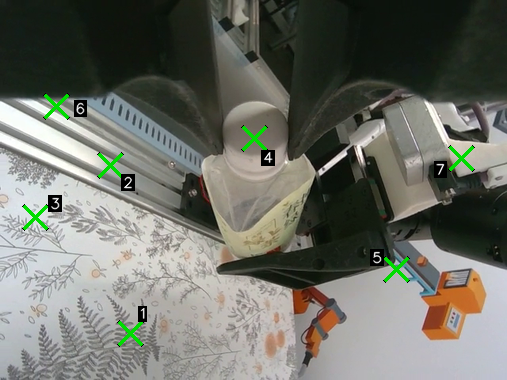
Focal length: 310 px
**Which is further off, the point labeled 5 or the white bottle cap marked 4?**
point labeled 5

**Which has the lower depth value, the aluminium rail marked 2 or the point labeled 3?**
point labeled 3

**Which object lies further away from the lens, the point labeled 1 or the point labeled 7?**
point labeled 1

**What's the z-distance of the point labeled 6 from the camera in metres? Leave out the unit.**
0.321

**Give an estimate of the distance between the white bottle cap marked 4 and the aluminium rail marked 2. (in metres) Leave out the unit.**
0.283

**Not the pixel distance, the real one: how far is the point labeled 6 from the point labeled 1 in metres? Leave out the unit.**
0.251

